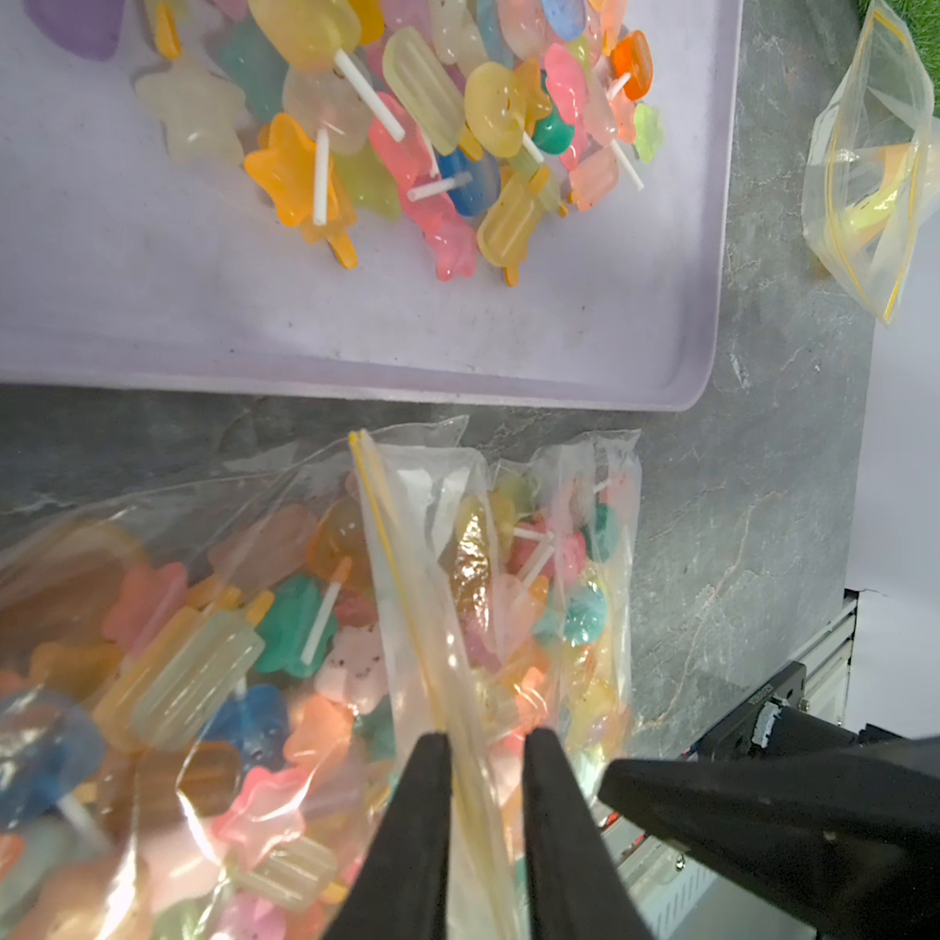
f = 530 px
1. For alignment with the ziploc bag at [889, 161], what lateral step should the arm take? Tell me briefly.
That's 26.1 centimetres right.
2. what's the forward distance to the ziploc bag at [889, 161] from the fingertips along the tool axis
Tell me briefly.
The ziploc bag at [889, 161]: 31.4 centimetres.
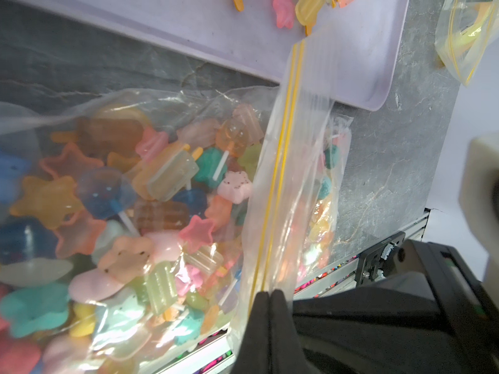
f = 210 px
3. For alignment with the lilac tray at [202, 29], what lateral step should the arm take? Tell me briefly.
That's 3.4 centimetres left.
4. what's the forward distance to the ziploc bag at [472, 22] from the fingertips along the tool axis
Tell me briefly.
The ziploc bag at [472, 22]: 29.5 centimetres.
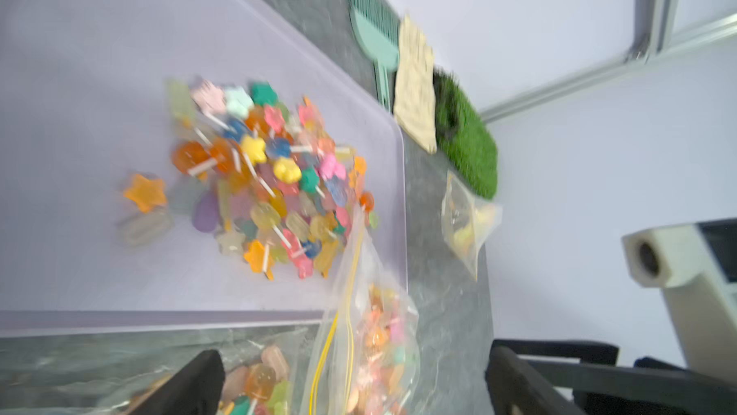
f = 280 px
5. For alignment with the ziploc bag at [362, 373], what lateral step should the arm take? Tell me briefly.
That's 1.5 centimetres right.
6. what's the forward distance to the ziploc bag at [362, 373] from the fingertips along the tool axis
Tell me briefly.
The ziploc bag at [362, 373]: 10.9 centimetres.
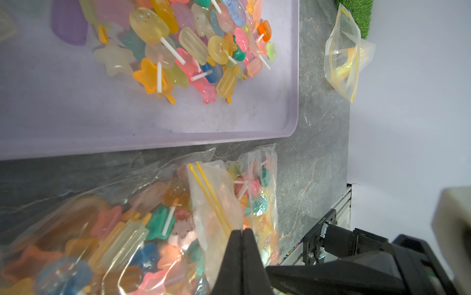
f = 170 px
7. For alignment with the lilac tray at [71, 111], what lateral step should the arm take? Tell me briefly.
That's 9.8 centimetres left.
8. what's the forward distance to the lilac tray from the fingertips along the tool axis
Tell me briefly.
The lilac tray: 3.3 centimetres.
